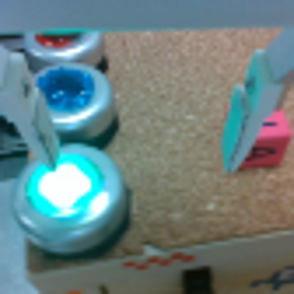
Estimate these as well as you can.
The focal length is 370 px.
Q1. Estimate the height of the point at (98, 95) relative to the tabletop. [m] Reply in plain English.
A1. Relative to the tabletop, the height of the point at (98, 95) is 0.039 meters.

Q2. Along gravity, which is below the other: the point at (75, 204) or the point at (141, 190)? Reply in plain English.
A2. Of the point at (75, 204) and the point at (141, 190), the point at (141, 190) is lower.

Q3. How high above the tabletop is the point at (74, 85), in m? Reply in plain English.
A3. Measured up from the tabletop, the point at (74, 85) is at 0.042 meters.

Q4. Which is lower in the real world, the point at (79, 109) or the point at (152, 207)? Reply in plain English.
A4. Of the point at (79, 109) and the point at (152, 207), the point at (152, 207) is lower.

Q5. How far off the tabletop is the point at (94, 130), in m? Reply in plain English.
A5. Relative to the tabletop, the height of the point at (94, 130) is 0.025 meters.

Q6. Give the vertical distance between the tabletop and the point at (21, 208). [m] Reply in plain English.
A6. The point at (21, 208) is 0.036 meters above the tabletop.

